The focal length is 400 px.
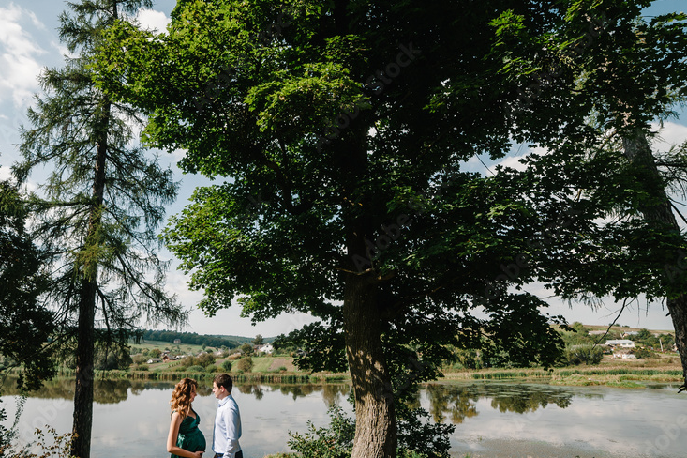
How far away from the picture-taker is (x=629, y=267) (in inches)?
214

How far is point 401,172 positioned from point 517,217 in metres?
1.76

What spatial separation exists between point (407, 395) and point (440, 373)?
852 millimetres

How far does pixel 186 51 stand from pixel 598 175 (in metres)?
6.17

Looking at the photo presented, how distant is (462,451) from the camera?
57.7 feet

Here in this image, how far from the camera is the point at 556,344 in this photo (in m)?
7.59

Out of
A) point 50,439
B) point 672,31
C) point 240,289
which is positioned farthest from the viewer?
point 50,439

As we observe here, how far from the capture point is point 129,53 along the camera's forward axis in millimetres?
5676

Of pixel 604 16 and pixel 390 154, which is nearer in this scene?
pixel 604 16

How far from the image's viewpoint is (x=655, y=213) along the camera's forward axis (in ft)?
28.4

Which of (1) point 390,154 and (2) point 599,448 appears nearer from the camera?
(1) point 390,154

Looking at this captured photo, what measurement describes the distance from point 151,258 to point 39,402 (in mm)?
29732

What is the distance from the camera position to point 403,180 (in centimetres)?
640

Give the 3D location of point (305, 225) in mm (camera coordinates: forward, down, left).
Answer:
(6698, -42, 668)

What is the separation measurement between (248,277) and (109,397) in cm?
3825

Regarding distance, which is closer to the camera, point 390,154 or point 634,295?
point 634,295

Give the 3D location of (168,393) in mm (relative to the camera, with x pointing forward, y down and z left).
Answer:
(40474, 17500, 18681)

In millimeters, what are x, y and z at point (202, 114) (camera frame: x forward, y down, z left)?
(6401, -1842, 2291)

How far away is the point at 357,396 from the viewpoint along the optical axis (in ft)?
21.9

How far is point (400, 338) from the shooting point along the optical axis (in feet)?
27.6

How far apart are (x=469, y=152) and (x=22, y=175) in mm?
11904

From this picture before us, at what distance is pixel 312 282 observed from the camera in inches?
309

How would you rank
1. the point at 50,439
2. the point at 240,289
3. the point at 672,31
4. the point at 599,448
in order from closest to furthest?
the point at 672,31
the point at 240,289
the point at 50,439
the point at 599,448
